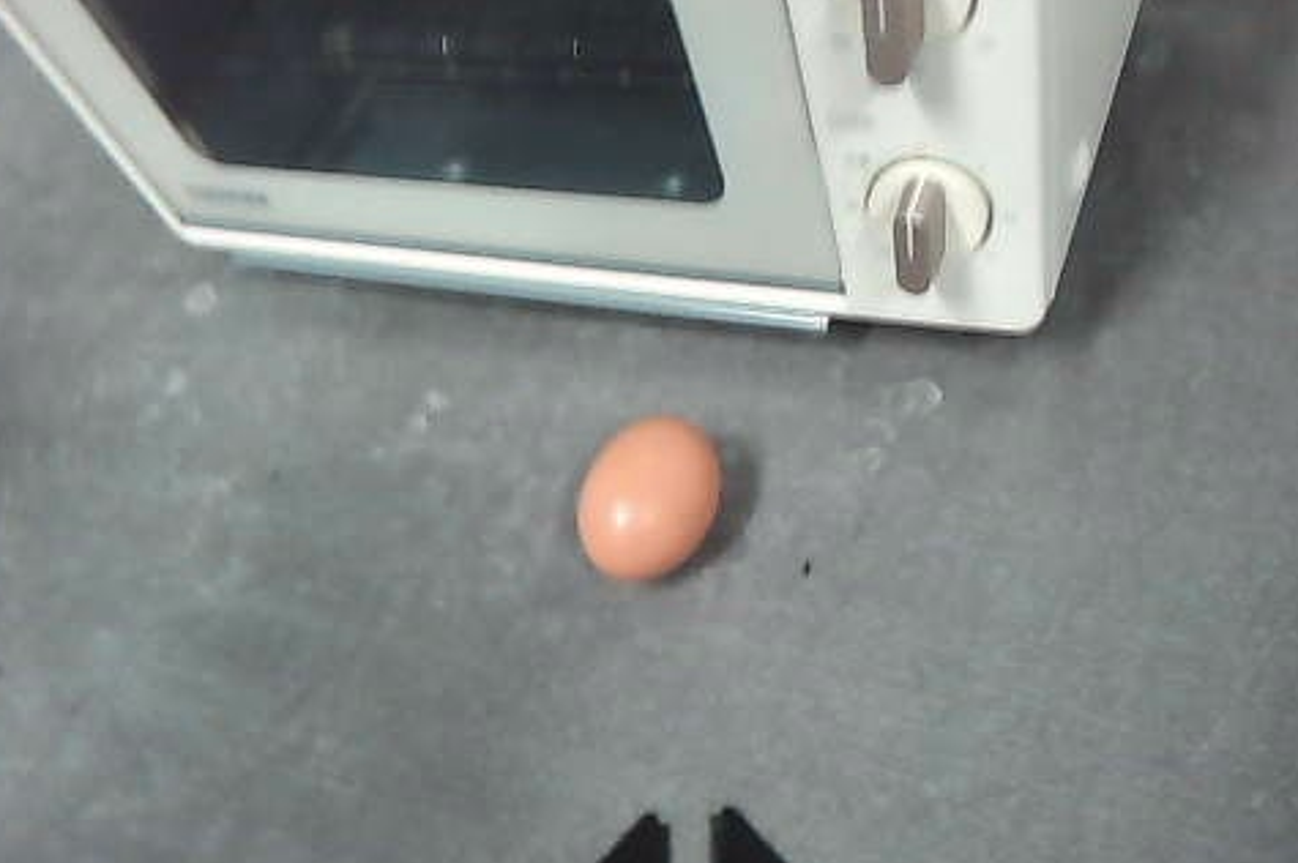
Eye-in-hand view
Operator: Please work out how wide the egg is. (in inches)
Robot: Approx. 1.8 inches.
